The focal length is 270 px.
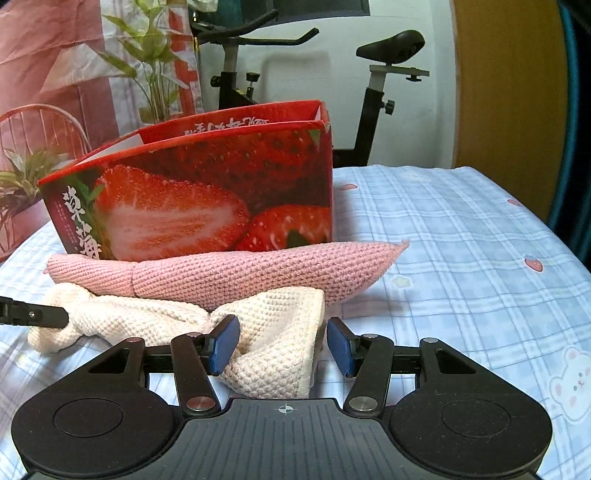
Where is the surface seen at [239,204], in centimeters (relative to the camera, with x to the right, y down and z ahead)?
(-3.1, -3.9, 19.2)

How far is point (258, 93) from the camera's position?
1165 millimetres

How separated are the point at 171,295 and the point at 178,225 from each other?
0.06 m

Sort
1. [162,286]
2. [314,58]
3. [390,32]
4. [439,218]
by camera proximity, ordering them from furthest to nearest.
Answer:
[314,58] > [390,32] > [439,218] > [162,286]

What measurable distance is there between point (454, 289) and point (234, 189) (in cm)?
18.8

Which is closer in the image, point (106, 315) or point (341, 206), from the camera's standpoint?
point (106, 315)

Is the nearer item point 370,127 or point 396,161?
point 370,127

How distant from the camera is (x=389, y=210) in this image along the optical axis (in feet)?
1.02

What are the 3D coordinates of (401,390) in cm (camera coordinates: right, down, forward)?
(6.3, 7.1, 12.6)

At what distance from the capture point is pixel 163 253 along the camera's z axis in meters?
0.23

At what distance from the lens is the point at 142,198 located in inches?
7.81

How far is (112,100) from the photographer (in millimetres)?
582

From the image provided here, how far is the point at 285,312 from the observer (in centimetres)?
14.2

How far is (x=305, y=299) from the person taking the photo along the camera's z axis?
142 mm

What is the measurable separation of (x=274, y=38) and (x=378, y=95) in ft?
2.10

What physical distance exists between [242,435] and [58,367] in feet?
0.73

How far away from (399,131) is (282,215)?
1.10 meters

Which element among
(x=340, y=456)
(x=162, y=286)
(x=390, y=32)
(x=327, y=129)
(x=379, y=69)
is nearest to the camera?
(x=340, y=456)

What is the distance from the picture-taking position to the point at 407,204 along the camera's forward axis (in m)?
0.32

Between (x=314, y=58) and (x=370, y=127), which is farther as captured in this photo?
(x=314, y=58)

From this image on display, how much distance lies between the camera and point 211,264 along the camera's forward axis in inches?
7.21

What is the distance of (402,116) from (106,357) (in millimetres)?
1248

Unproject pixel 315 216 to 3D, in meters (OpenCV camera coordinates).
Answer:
(0.023, -0.029, 0.192)
